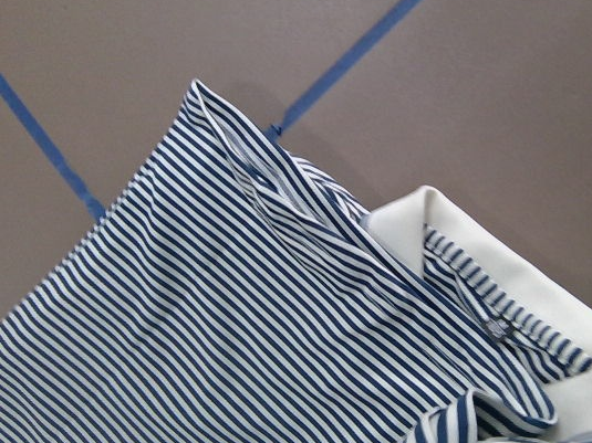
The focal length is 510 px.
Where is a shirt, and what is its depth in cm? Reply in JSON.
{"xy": [255, 343], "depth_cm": 30.3}
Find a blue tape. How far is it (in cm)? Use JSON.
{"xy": [50, 149], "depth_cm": 36.0}
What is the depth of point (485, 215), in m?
0.294
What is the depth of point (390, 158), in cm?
30.9
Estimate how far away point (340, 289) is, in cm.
29.4
